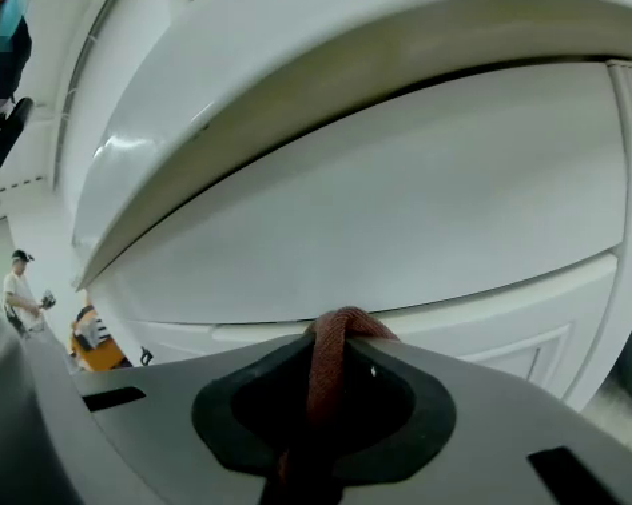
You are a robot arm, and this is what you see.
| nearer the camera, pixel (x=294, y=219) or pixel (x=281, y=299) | Pixel (x=294, y=219). |
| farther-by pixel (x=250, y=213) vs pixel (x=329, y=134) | 0.026 m. |
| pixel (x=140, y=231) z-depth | 0.130 m. |
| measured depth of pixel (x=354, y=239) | 0.083 m. |
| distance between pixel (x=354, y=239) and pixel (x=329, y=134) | 0.043 m. |
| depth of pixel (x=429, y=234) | 0.072 m. |
